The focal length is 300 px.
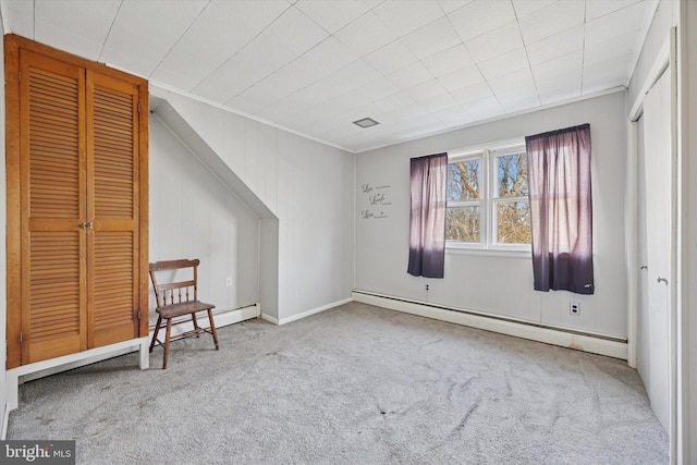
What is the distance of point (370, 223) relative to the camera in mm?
4512

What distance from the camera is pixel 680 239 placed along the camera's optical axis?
128 cm

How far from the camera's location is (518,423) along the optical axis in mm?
1787

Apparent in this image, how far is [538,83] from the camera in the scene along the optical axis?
2.54 meters

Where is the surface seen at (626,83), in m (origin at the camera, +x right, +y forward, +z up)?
(2.33, 2.53, 1.25)

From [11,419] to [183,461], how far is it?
1.18 m

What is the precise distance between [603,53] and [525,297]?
7.23 ft

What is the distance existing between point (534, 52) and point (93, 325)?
11.9ft

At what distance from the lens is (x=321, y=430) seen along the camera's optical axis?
5.64ft

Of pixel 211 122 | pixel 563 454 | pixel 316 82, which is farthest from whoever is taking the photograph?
pixel 211 122

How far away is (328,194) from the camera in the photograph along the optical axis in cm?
428

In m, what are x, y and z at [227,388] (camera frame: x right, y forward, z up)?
(-0.87, 2.15, -1.11)

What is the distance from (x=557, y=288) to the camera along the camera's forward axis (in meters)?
2.92

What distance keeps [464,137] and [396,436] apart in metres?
3.16

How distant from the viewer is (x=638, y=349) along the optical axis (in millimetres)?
2396

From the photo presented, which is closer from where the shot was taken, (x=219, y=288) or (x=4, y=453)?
(x=4, y=453)

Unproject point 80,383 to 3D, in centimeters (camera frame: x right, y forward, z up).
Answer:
(-193, 217, -109)

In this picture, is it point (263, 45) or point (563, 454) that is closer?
point (563, 454)

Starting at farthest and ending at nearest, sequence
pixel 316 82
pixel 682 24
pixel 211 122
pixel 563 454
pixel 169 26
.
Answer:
pixel 211 122, pixel 316 82, pixel 169 26, pixel 563 454, pixel 682 24

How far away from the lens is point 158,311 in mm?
2568

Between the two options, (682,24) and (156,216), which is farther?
(156,216)

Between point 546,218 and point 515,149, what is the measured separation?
868 mm

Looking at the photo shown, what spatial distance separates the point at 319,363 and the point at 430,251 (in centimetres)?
198
